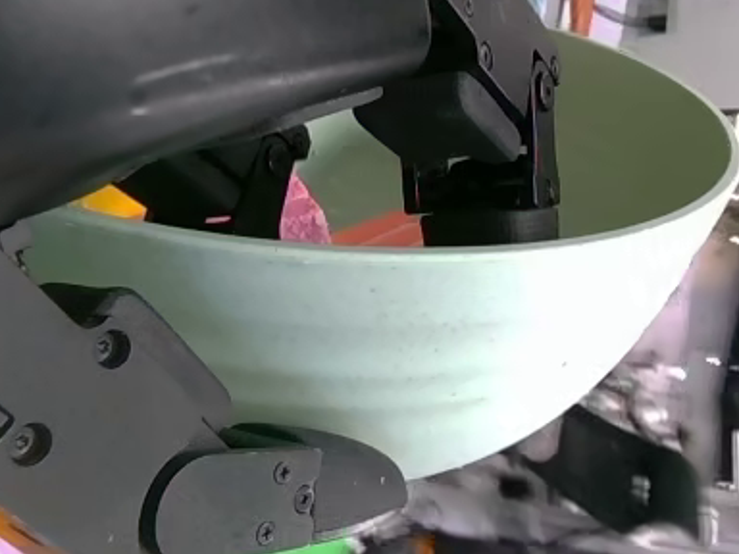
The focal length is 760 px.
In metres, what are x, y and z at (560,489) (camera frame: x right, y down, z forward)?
(0.494, 0.549, 1.914)

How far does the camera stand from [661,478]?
193.7 centimetres

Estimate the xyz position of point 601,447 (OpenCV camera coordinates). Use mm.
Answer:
(643, 472, 2045)

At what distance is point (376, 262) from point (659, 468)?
2.072m

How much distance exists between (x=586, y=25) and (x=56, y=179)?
1010 mm

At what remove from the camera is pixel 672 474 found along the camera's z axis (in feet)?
6.335

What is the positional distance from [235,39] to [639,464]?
2.120 meters

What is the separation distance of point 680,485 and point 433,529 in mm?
986

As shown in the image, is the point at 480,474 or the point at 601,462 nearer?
the point at 601,462

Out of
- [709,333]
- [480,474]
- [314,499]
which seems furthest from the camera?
[709,333]

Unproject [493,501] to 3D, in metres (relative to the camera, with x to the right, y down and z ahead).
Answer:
(0.411, 0.740, 2.470)

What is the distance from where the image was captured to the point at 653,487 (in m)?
1.922

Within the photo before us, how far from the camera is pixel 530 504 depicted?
7.942ft

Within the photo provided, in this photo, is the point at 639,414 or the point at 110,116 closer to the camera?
the point at 110,116

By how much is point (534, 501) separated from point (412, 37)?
2.492 metres

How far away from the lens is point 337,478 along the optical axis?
0.400 ft

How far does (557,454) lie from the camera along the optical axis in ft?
6.445

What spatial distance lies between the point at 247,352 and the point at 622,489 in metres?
2.042

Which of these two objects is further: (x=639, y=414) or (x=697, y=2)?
(x=639, y=414)

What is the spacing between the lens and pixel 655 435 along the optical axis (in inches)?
82.02

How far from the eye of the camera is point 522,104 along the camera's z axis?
0.438ft

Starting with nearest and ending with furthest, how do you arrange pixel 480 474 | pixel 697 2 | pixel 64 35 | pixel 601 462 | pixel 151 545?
pixel 64 35 < pixel 151 545 < pixel 697 2 < pixel 601 462 < pixel 480 474

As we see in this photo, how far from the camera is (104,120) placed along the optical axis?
72 mm
